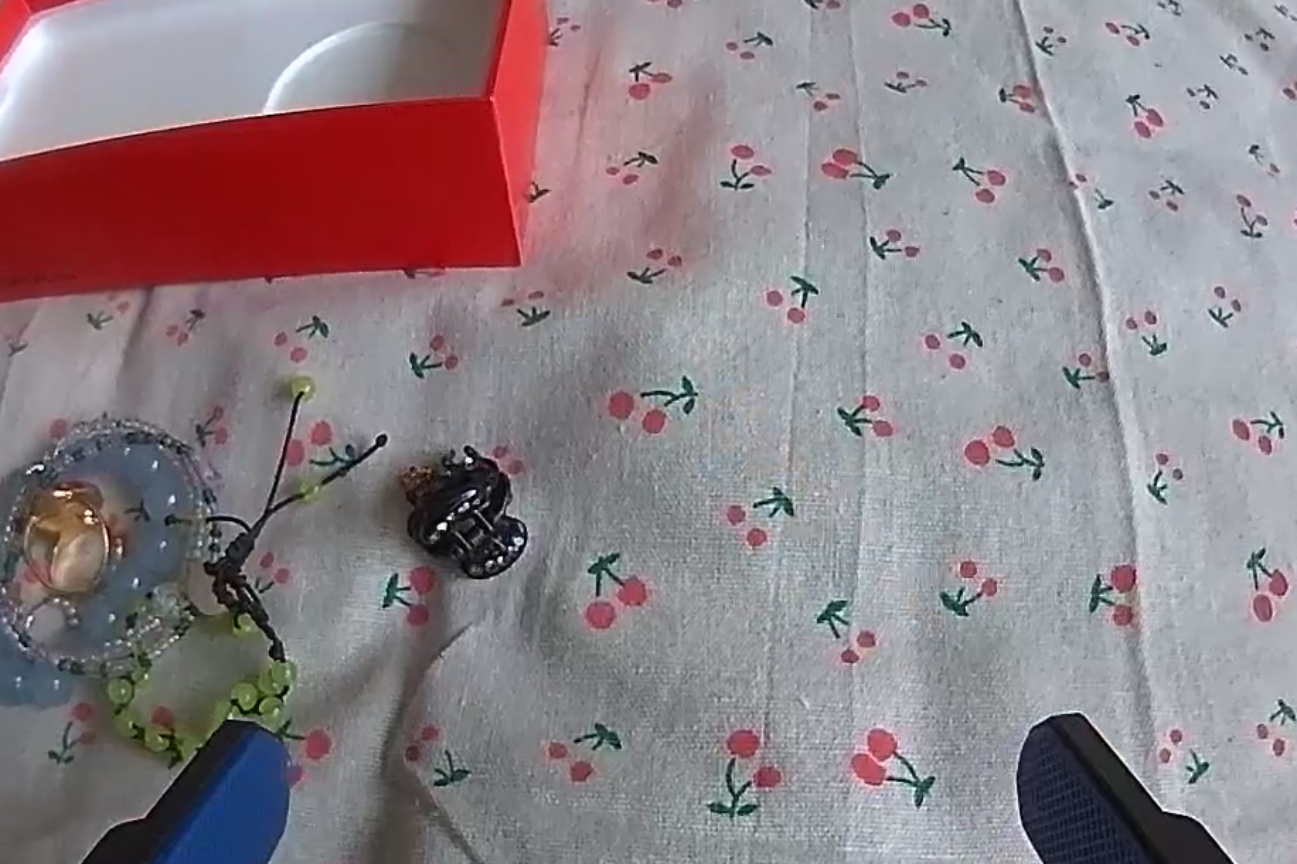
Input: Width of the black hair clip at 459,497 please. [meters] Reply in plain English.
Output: 0.022m or so.
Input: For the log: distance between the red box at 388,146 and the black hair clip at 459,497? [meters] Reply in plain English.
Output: About 0.076m apart.
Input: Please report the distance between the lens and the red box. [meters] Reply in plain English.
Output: Depth: 0.168m.
